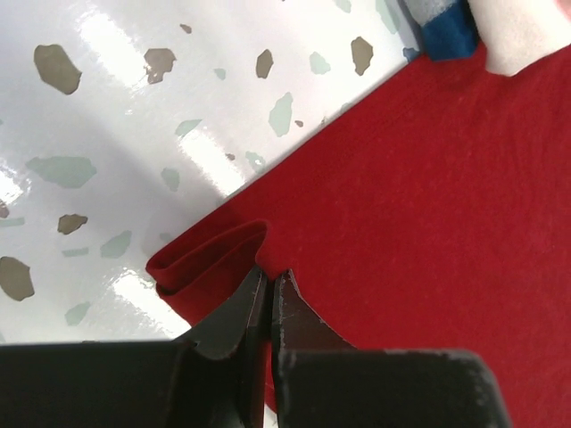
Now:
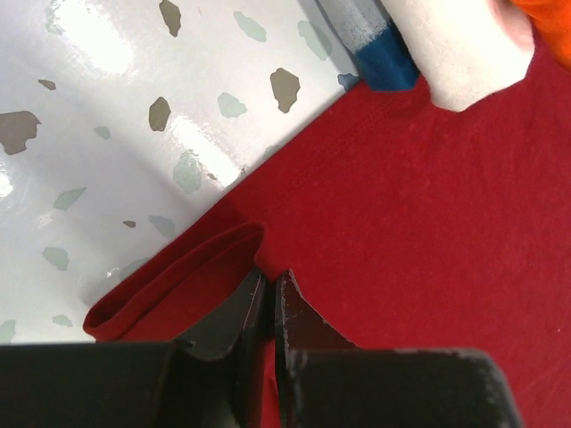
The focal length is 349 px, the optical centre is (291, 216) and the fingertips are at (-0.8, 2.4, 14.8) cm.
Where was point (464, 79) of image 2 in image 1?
[520, 44]
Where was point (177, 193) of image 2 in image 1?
[270, 134]
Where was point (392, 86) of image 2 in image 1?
[454, 53]
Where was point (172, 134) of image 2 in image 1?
[272, 82]
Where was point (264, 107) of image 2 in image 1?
[344, 68]
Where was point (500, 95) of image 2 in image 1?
[537, 75]
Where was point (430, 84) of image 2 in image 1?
[489, 49]
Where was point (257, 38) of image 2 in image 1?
[343, 9]
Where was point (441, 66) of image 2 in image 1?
[502, 31]
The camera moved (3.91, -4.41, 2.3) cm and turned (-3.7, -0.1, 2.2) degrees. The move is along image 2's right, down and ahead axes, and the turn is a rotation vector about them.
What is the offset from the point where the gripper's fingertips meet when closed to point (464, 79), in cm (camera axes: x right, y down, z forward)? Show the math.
In image 1: (520, 44)
Lens distortion: small
Corrected for the turn = (520, 44) rotated by (3.7, 0.1, -2.2) degrees = (522, 6)
Parallax in y = 6 - 79 = -73 px
Pixels from centre = 6 - 216 = -210 px
Depth = (focal length * move down - pixels from centre * move ahead) / parallax = (349 * (-4.41) - (-210) * 2.3) / (-73) = (-1539.09 - (-483)) / (-73) = -1056.09 / (-73) = 14.5 cm
Right of the camera: about 7.3 cm
Down from the camera: about -5.8 cm
From the fingertips = (right, down, depth) - fingertips = (7.3, -5.8, 14.5) - (-0.8, 2.4, 14.8) = (8.1, -8.2, -0.3) cm
Between the fingers? no
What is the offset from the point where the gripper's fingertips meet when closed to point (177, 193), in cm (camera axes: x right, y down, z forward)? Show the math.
In image 1: (270, 134)
Lens distortion: small
Corrected for the turn = (270, 134) rotated by (3.7, 0.1, -2.2) degrees = (267, 111)
Parallax in x = 267 - 177 = 90 px
Pixels from centre = 267 - 291 = -24 px
Depth = (focal length * move right - pixels from centre * move ahead) / parallax = (349 * 3.91 - (-24) * 2.3) / 90 = (1364.59 - (-55.2)) / 90 = 1419.79 / 90 = 15.8 cm
Right of the camera = (x - centre x) * depth / focal length = (177 - 291) * 15.8 / 349 = -5.2 cm
Down from the camera = (y - centre y) * depth / focal length = (193 - 216) * 15.8 / 349 = -1.0 cm
From the fingertips = (right, down, depth) - fingertips = (-5.2, -1.0, 15.8) - (-0.8, 2.4, 14.8) = (-4.4, -3.4, 1.0) cm
Between the fingers? no
